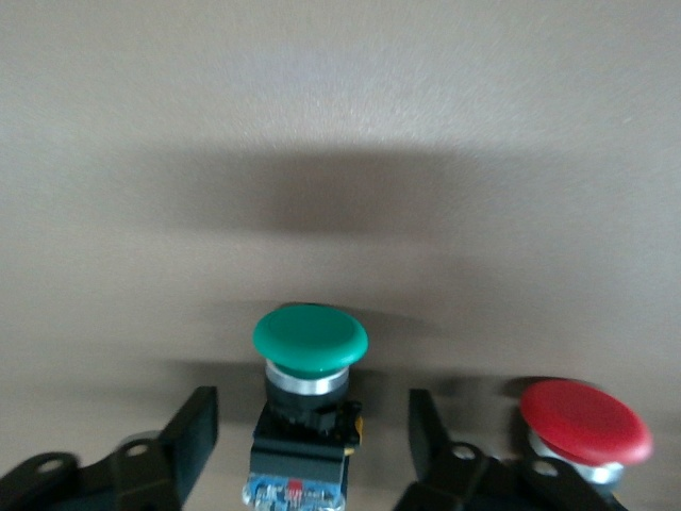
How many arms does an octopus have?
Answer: Eight arms
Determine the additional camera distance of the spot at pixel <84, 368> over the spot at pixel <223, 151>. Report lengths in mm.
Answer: ~24 millimetres
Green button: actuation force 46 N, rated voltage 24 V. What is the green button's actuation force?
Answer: The green button's actuation force is 46 N.
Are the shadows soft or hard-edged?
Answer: Mostly soft
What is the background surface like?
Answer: It is a plain, smooth, greyish-beige surface.
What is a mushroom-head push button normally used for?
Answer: It is pressed by hand to operate a machine or circuit, such as starting or stopping it.
